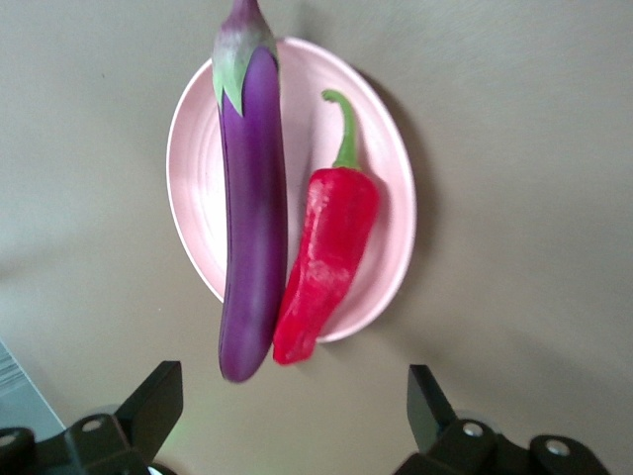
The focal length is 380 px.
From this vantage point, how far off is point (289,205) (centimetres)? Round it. roughly 27cm
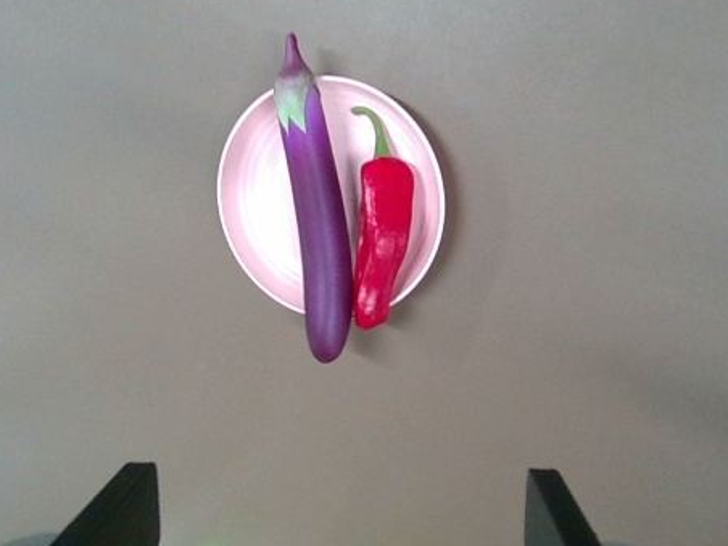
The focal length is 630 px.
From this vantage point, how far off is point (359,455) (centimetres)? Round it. roughly 59cm
